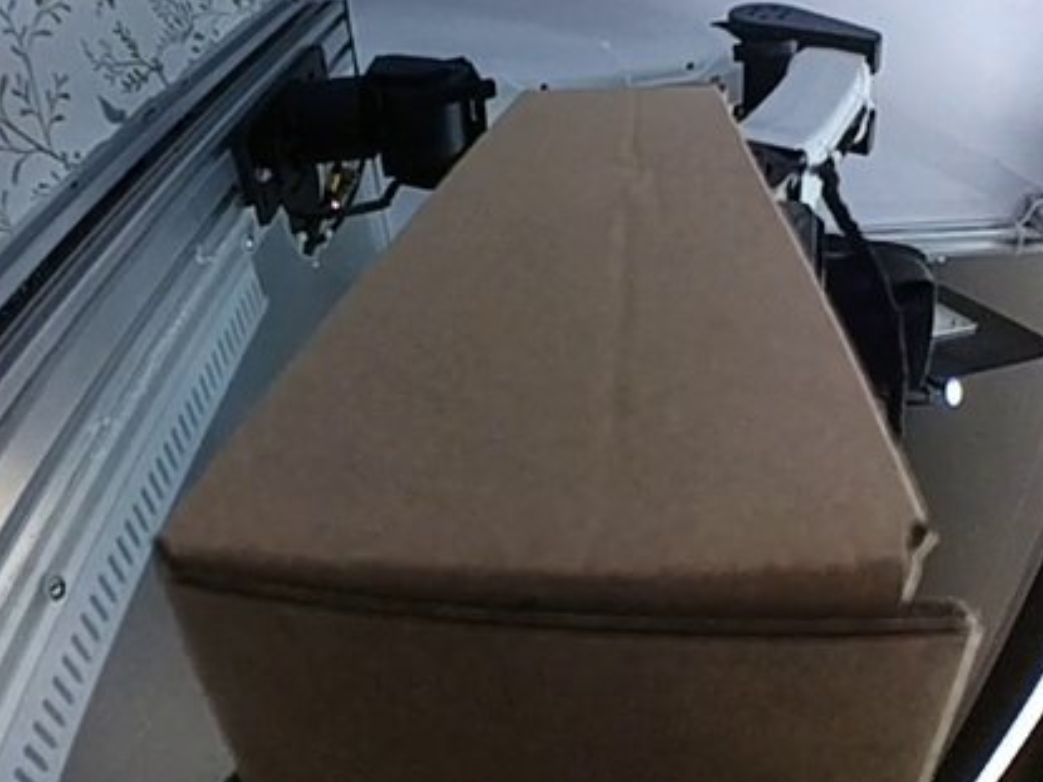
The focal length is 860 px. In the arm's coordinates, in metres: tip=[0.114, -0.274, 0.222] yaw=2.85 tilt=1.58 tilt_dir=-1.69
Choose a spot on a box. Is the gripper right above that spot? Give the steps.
Box: pixel (541, 572)
Going straight down, the gripper lands: left of the picture
Offset right in the picture ≈ -0.046 m (measured in the arm's xy plane; from this camera angle, the point appears right of the landing spot)
Offset up in the picture ≈ -0.036 m
Picture right, in the arm's axes = (cos(yaw), sin(yaw)) = (cos(2.85), sin(2.85)) = (-0.958, 0.287)
Picture up, in the arm's axes = (-sin(yaw), cos(yaw)) = (-0.287, -0.958)
Move = offset right × picture right + offset up × picture up = -0.046 × (-0.958, 0.287) + (-0.036) × (-0.287, -0.958) = (0.054, 0.021) m
New position = tip + move = (0.114, -0.274) + (0.054, 0.021) = (0.168, -0.253) m
Distance to move = √(0.054² + 0.021²) = 0.058 m
Lined up (within 0.02 m)? 0.058 ≥ 0.02, so no
